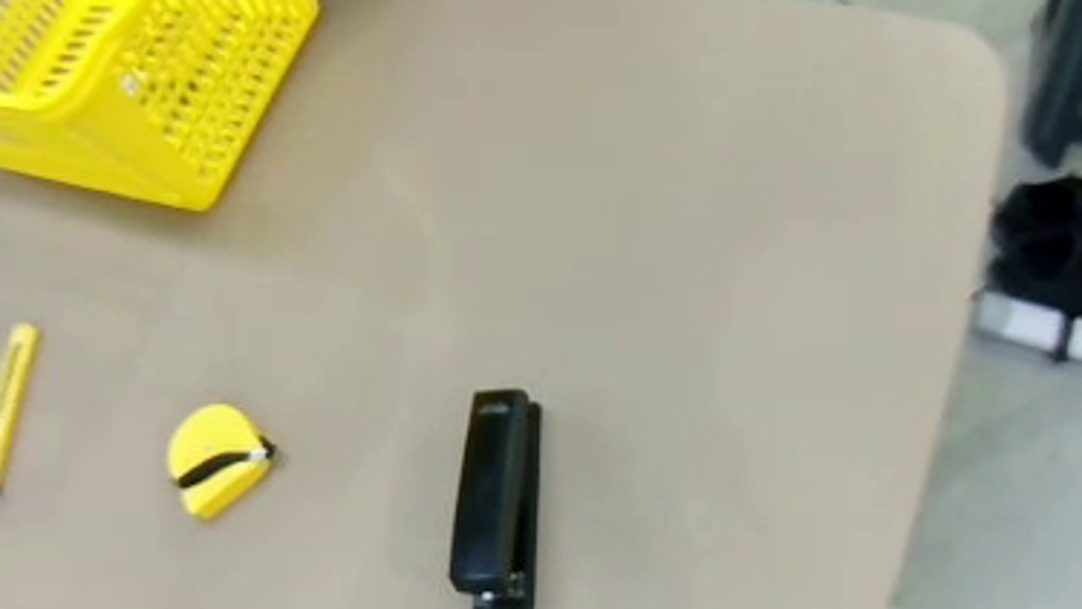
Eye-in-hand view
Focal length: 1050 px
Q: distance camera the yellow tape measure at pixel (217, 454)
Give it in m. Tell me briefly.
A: Estimated at 0.613 metres.
